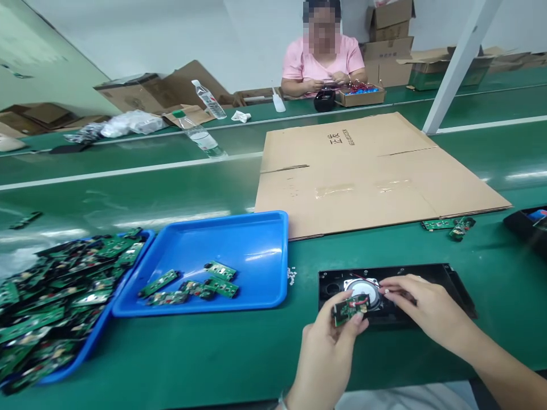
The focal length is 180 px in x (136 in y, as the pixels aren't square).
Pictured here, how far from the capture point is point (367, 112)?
954 millimetres

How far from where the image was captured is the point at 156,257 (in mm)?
534

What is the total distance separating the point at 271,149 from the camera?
73.9cm

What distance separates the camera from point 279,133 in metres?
0.81

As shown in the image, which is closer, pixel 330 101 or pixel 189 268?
pixel 189 268

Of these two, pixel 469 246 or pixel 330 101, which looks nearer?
pixel 469 246

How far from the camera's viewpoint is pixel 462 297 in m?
0.19

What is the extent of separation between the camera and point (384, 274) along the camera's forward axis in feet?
1.04

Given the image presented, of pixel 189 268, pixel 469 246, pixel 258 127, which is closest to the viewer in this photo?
pixel 469 246

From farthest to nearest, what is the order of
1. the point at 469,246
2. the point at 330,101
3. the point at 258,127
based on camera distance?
the point at 258,127, the point at 330,101, the point at 469,246

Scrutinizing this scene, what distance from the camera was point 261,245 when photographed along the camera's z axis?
440mm

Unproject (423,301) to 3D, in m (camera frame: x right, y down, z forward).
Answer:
(0.175, 0.156, 0.170)

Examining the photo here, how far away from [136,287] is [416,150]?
34.80 inches

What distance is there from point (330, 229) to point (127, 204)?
71.8 cm

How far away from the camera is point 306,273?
37.1 cm

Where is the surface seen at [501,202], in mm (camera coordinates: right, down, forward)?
(529, -7, 276)

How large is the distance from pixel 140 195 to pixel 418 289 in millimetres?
884

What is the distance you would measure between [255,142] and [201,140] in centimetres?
79.0

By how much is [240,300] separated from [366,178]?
486 millimetres

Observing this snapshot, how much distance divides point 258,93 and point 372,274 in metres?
2.54

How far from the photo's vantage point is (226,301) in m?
0.39

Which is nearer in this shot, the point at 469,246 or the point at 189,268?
the point at 469,246

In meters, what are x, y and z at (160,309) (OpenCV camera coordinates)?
(-0.204, 0.272, 0.439)
